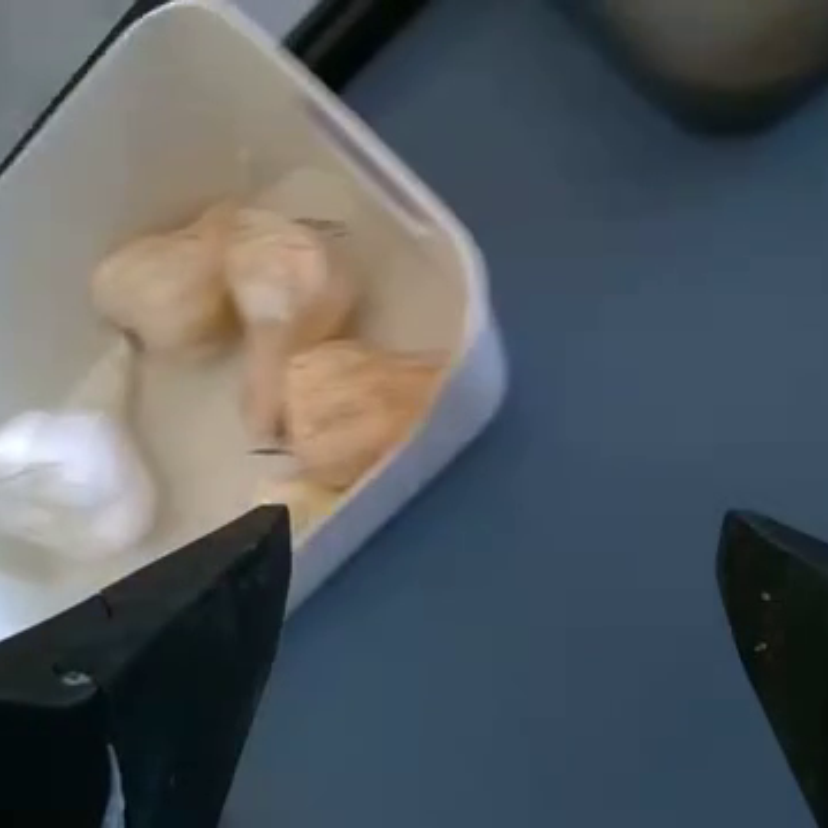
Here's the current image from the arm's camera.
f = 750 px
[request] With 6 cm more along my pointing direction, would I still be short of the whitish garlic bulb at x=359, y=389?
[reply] yes
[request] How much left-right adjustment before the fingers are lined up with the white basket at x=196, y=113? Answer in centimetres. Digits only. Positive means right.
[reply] -8.3
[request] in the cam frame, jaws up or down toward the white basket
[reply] up
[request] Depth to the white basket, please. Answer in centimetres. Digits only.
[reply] 23.4
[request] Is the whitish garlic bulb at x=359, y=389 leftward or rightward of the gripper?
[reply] left
